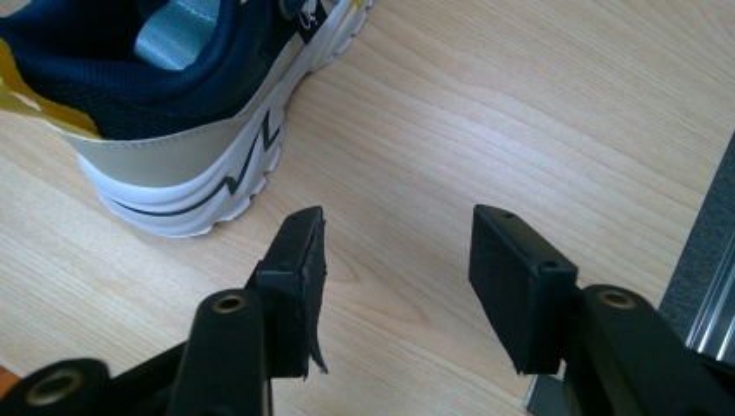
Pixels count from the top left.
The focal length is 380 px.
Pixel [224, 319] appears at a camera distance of 64 mm.
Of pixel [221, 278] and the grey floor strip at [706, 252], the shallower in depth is pixel [221, 278].
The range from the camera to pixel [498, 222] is 90 mm.
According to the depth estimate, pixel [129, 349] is 182 mm from the camera.
